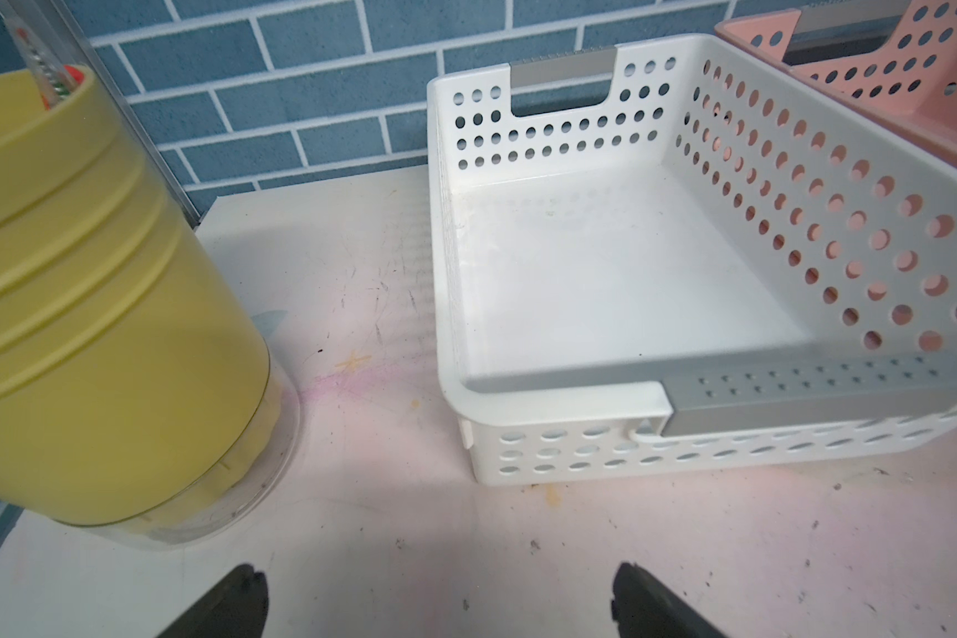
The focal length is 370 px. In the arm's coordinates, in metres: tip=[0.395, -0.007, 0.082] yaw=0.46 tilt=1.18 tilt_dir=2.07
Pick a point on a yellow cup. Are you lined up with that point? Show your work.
Yellow cup: at (95, 370)
Spot straight below the gripper: (459, 616)
Offset right in the image ~ -0.099 m
Offset up in the image ~ 0.044 m
Image right, in the arm's axes = (cos(yaw), sin(yaw)) = (cos(0.46), sin(0.46)) = (0.896, 0.444)
Image up, in the arm's axes = (-sin(yaw), cos(yaw)) = (-0.444, 0.896)
Move = offset right * image right + offset up * image up = -0.099 * (0.896, 0.444) + 0.044 * (-0.444, 0.896) = (-0.108, -0.005) m
Target = tip + move = (0.395, -0.007) + (-0.108, -0.005) = (0.287, -0.012) m
Length of the move = sqrt((-0.108)**2 + (-0.005)**2) = 0.108 m
Lined up (within 0.02 m)? 0.108 >= 0.02, so no
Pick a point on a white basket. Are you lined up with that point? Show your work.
White basket: at (653, 236)
Spot straight below the gripper: (459, 616)
Offset right in the image ~ 0.151 m
Offset up in the image ~ 0.214 m
Image right, in the arm's axes = (cos(yaw), sin(yaw)) = (cos(0.46), sin(0.46)) = (0.896, 0.444)
Image up, in the arm's axes = (-sin(yaw), cos(yaw)) = (-0.444, 0.896)
Move = offset right * image right + offset up * image up = 0.151 * (0.896, 0.444) + 0.214 * (-0.444, 0.896) = (0.040, 0.259) m
Target = tip + move = (0.395, -0.007) + (0.040, 0.259) = (0.435, 0.252) m
Length of the move = sqrt(0.040**2 + 0.259**2) = 0.262 m
Lined up (within 0.02 m)? 0.262 >= 0.02, so no
